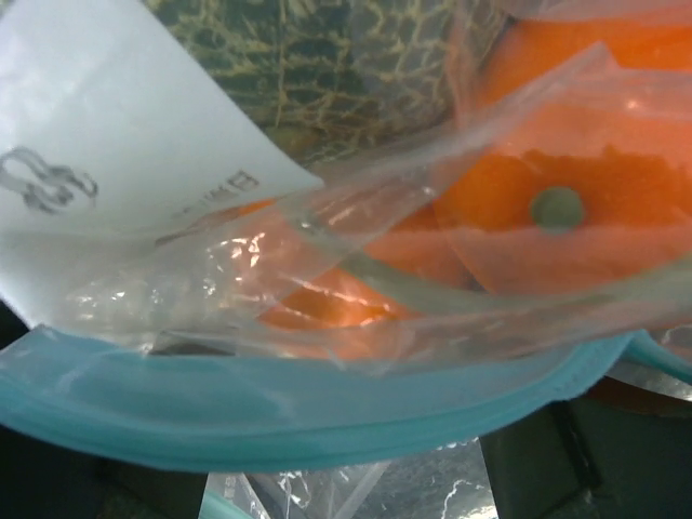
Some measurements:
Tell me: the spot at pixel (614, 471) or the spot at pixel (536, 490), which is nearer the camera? spot at pixel (614, 471)
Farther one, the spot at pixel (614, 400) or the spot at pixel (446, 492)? spot at pixel (446, 492)
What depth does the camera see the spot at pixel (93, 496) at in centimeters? 6.9
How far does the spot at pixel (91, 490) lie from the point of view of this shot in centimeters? 6.7
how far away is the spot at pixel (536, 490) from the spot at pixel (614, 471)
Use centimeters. 2.8
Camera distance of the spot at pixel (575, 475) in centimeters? 7.0
